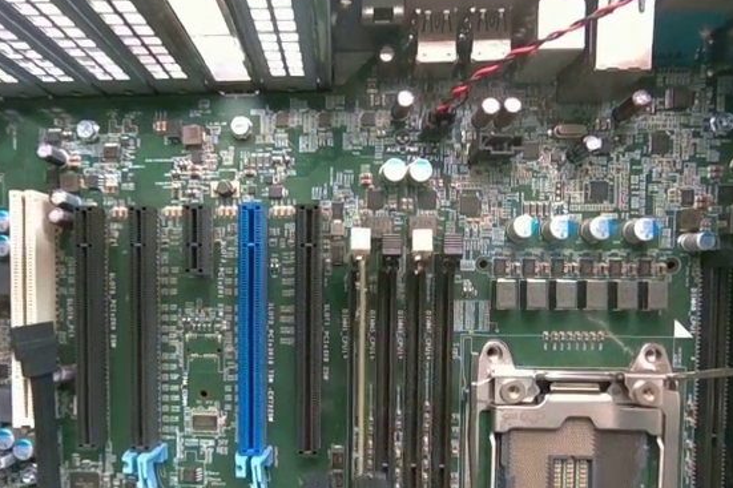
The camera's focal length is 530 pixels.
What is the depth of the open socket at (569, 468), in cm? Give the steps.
True span ≈ 6.7 cm
Edges: (490, 468), (679, 468)
Span in pixels = 679 - 490 = 189 px
Depth = focal length × true span / span in pixels = 530 × 6.7 / 189 = 18.8 cm
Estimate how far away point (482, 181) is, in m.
0.188
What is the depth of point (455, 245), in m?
0.171
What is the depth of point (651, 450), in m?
0.186
